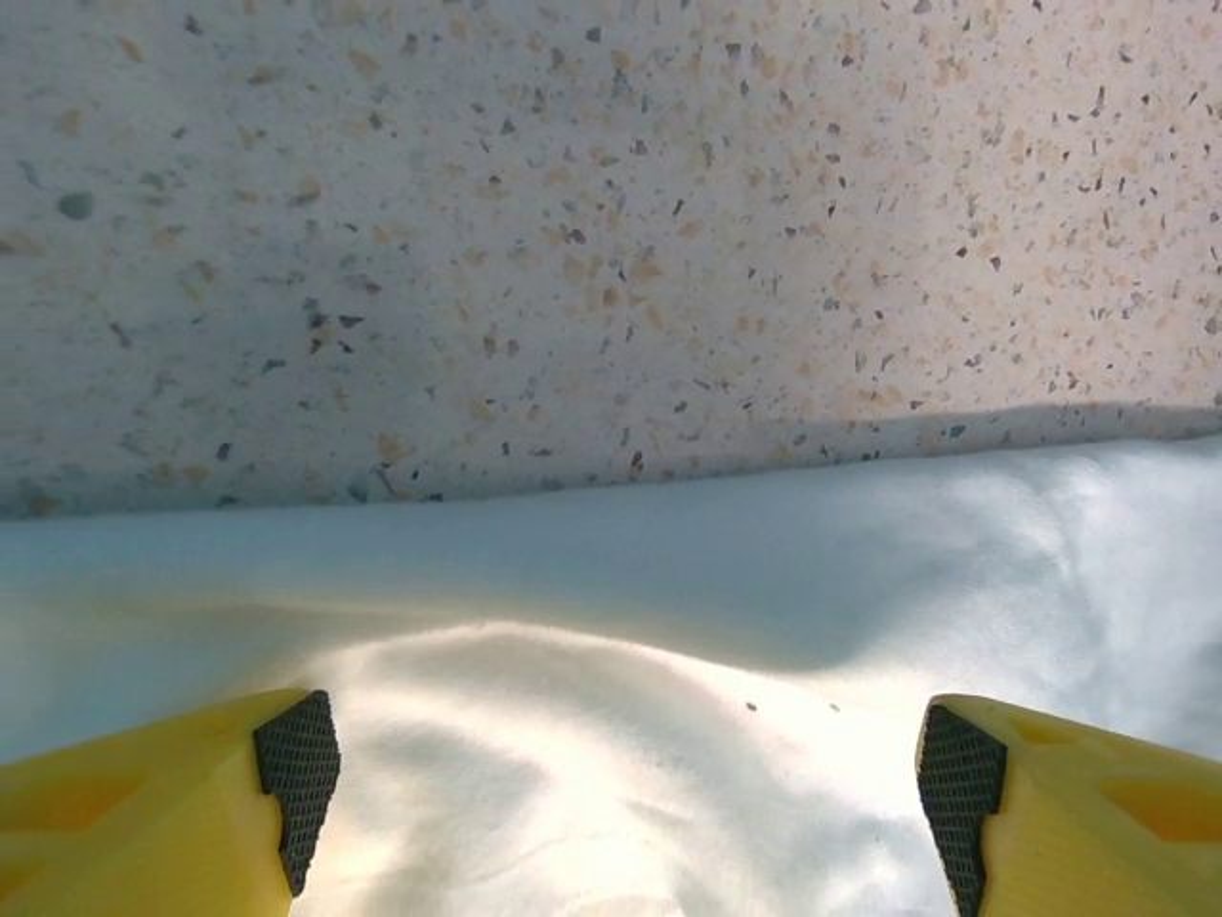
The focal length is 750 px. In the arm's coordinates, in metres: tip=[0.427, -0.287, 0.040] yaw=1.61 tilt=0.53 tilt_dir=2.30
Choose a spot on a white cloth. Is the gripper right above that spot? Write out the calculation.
White cloth: at (634, 698)
Where the gripper would land: (560, 661)
Gap right in the image ≈ 0.013 m
Gap up in the image ≈ -0.009 m
Image right, in the arm's axes = (cos(yaw), sin(yaw)) = (cos(1.61), sin(1.61)) = (-0.039, 0.999)
Image up, in the arm's axes = (-sin(yaw), cos(yaw)) = (-0.999, -0.039)
Move = gap right × image right + gap up × image up = 0.013 × (-0.039, 0.999) + (-0.009) × (-0.999, -0.039) = (0.008, 0.013) m
Target = tip + move = (0.427, -0.287) + (0.008, 0.013) = (0.435, -0.274) m
Distance to move = √(0.008² + 0.013²) = 0.015 m
Lined up (within 0.02 m)? 0.015 < 0.02, so yes
